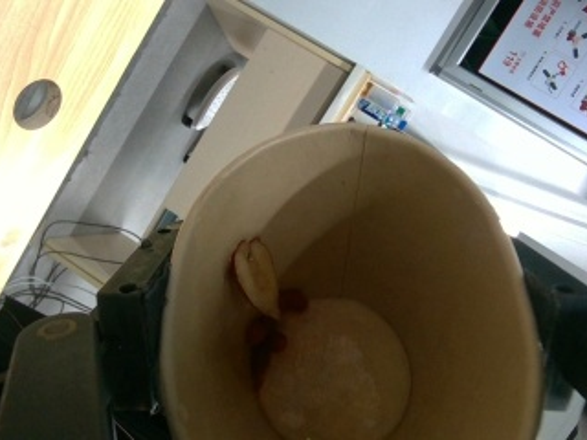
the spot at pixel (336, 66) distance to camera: 1.4 metres
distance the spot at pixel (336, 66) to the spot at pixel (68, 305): 1.5 metres
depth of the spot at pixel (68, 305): 1.7 metres
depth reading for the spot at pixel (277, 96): 1.5 metres
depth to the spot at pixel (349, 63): 1.4 metres
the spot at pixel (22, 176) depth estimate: 0.4 metres
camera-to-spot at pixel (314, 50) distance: 1.4 metres
